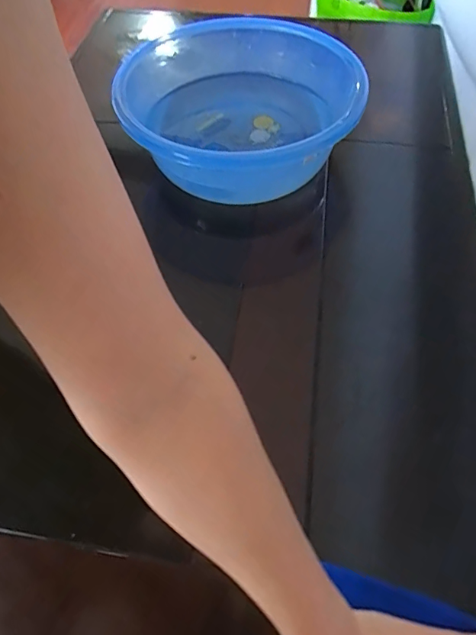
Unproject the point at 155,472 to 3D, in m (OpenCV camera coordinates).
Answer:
(-0.047, 0.089, 0.263)

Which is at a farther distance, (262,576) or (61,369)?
(262,576)

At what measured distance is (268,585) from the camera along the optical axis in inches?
11.19

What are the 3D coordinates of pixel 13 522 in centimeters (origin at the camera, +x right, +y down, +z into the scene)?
(-19.9, 18.2, 40.5)

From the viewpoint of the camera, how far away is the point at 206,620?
0.716m

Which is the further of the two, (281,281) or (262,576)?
(281,281)

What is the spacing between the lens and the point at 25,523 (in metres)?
0.405

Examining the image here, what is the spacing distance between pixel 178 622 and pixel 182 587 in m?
0.047

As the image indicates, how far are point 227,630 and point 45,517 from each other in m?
0.454

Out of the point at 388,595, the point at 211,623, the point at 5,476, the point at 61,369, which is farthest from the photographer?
the point at 211,623

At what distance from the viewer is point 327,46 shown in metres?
0.624

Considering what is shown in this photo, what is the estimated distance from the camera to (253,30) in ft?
2.177

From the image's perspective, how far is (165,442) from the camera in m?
0.255

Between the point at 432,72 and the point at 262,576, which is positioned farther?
the point at 432,72

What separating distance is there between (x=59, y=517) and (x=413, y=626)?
0.999 feet

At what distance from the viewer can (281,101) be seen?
2.267 feet

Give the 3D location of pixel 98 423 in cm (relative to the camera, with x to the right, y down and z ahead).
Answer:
(-7.8, 6.0, 25.6)

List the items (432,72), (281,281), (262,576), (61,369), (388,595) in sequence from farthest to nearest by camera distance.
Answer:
(432,72) → (281,281) → (388,595) → (262,576) → (61,369)

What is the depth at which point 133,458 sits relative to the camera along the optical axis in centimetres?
26.0

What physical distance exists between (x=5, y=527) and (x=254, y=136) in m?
0.546

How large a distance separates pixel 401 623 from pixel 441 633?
0.096 ft

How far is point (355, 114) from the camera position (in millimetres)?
531

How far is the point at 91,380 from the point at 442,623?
1.065ft
